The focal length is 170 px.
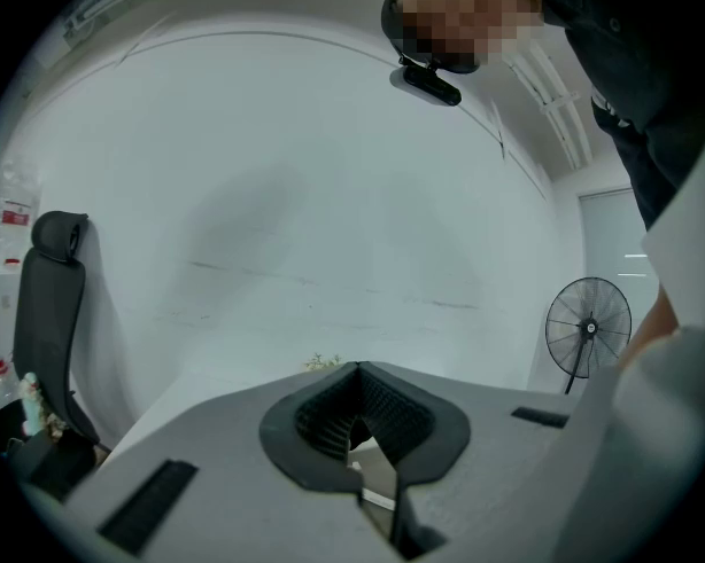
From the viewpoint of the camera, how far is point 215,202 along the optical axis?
369mm

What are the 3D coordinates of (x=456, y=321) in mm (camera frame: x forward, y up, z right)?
(624, -162, 416)

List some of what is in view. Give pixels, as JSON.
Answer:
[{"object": "fan", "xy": [588, 327]}]

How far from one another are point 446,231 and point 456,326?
380 millimetres

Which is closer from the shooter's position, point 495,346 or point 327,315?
point 327,315

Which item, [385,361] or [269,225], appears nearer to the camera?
[269,225]

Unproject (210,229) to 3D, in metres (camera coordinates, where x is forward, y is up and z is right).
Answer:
(0.371, 0.135, -0.373)

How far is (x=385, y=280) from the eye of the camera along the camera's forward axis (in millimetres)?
519

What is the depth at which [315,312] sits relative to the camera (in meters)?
0.460

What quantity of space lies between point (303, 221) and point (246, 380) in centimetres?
47.6

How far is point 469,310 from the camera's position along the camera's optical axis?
2.123 ft

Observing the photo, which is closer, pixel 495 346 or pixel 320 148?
pixel 320 148

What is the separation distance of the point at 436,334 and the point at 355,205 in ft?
1.741

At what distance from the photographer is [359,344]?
0.499 metres

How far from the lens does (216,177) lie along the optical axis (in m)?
0.363

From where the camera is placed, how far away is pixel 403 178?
0.532m

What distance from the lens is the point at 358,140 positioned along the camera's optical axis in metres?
0.479

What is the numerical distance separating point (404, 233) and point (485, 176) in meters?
0.675
